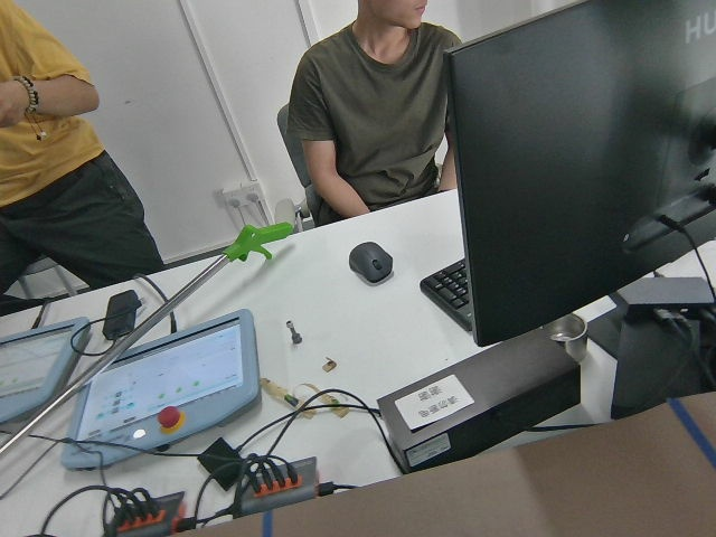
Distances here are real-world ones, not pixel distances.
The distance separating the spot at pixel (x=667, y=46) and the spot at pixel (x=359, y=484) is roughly fifty-four centimetres.
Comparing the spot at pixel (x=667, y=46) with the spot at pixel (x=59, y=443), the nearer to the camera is the spot at pixel (x=667, y=46).
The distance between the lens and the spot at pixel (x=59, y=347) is ninety-five centimetres.
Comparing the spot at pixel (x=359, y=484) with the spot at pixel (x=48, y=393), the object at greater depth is the spot at pixel (x=48, y=393).
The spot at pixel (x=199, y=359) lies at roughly eighty-two centimetres from the camera.
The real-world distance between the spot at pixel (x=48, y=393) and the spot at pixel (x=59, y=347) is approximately twelve centimetres.
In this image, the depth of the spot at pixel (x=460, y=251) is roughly ninety-three centimetres.
